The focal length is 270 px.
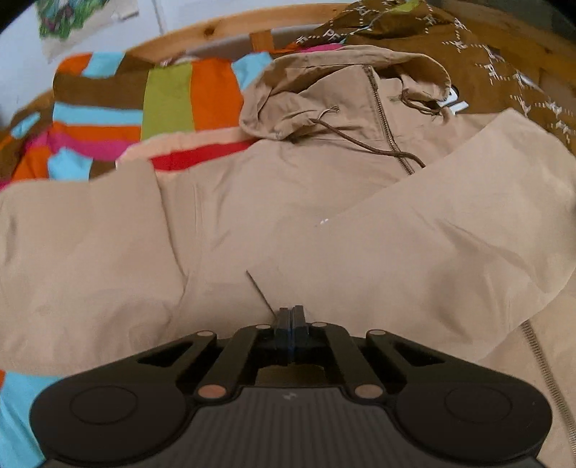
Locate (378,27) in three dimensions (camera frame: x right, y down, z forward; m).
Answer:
(0.189, -0.485, 0.413)

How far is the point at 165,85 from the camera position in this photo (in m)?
0.35

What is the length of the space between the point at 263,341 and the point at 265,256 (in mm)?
108

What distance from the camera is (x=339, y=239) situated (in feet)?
0.69

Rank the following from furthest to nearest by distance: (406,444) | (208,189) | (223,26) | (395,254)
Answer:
(223,26), (208,189), (395,254), (406,444)

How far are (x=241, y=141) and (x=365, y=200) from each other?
0.19m

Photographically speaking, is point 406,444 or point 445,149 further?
point 445,149

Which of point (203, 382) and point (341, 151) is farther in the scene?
point (341, 151)

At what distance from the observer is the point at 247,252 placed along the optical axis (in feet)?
0.69

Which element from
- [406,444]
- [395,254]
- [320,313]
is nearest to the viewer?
[406,444]

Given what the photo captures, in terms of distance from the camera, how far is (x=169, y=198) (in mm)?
253

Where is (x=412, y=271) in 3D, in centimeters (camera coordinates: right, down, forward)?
(9.1, 1.7, 18.7)

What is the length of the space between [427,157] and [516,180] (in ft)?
0.39

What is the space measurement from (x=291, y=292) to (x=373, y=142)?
0.21 meters

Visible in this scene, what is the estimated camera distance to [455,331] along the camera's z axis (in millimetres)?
153

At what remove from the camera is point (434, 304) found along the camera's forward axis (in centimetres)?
16.9

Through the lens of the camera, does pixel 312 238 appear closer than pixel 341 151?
Yes

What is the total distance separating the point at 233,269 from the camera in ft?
0.65

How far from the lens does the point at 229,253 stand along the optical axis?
0.690 feet

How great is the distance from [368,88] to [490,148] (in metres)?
0.18

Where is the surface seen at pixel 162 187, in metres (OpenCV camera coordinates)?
(-0.145, -0.069, 0.270)

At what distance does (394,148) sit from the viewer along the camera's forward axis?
0.28 metres

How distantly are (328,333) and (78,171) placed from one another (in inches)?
11.95
